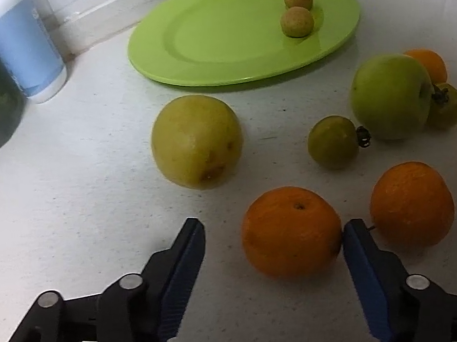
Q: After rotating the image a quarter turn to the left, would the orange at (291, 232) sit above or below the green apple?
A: Below.
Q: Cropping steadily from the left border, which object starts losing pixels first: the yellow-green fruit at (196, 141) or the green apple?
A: The yellow-green fruit.
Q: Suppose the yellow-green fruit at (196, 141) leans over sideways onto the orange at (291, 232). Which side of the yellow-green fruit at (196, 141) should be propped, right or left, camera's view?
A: Right.
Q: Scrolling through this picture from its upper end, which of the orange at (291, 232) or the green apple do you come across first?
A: The green apple.
